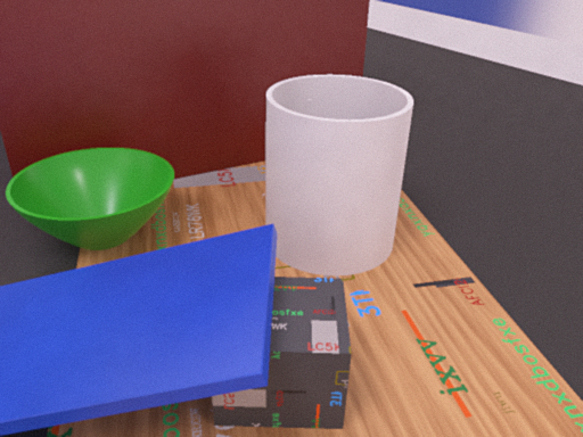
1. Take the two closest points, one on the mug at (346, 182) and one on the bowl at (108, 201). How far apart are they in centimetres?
5.6cm
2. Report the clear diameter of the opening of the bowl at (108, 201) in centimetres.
9.2cm
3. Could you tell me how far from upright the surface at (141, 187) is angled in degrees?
39°
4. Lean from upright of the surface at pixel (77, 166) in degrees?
31°
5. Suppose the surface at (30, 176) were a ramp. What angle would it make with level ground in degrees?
65°
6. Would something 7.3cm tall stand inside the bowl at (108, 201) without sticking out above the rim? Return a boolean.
false
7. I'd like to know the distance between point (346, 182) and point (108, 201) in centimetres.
17.2cm
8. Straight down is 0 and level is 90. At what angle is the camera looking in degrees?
59°
